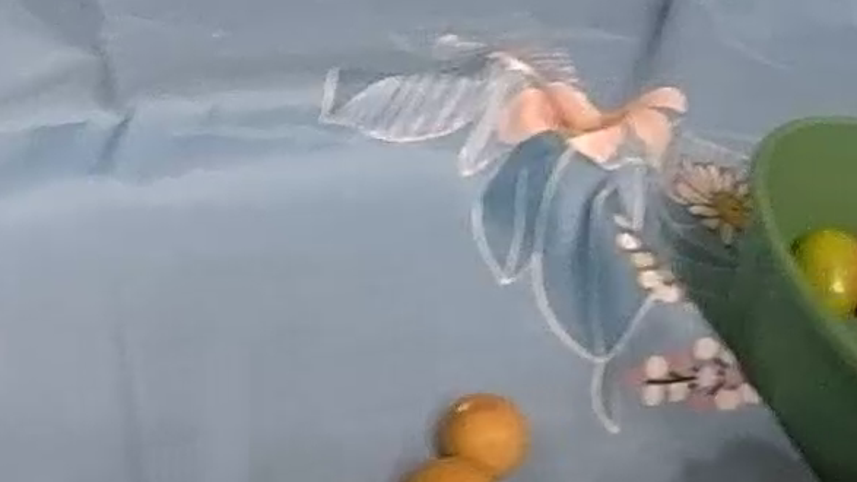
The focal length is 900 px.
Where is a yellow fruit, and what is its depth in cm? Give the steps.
Pixel: (486, 433)
Edge pixels: (443, 414), (526, 448)
Size in pixels = sqrt((526 - 443)**2 + (448 - 414)**2) = 90 px
Actual size ~ 2.7 cm
Depth = focal length * actual size / size in pixels = 900 * 2.7 / 90 = 27.0 cm
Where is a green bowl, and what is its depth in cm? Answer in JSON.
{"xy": [835, 379], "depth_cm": 23.4}
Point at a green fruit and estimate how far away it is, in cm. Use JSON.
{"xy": [827, 254], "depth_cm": 33.8}
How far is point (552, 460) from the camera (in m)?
0.282
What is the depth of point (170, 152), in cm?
34.1
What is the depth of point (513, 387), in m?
0.303
